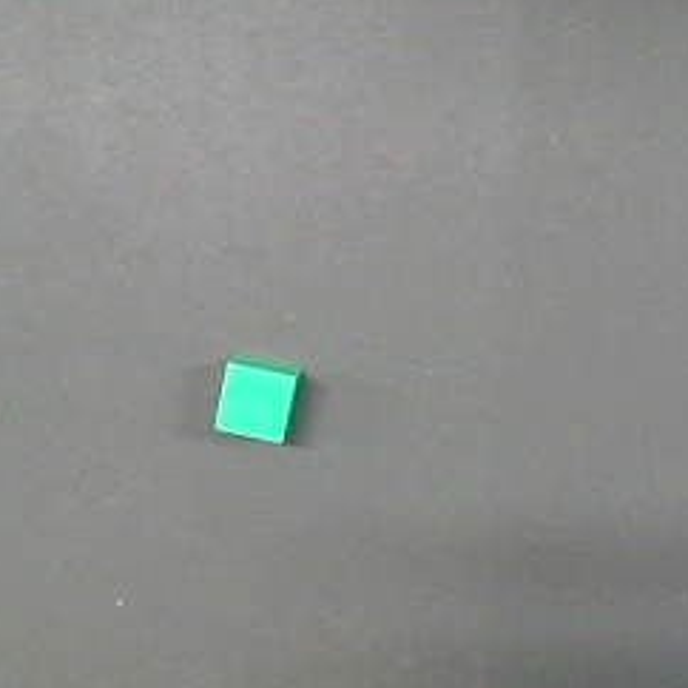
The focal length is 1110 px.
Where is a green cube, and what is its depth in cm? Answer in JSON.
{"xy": [260, 405], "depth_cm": 56.2}
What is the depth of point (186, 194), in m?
0.572
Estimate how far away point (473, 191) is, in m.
0.573
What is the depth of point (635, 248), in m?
0.578
